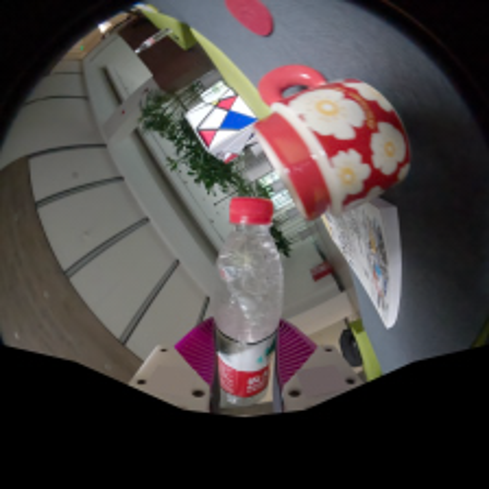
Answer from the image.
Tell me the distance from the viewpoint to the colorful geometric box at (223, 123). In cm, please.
about 56.8 cm

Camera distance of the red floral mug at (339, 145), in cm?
about 7.8 cm

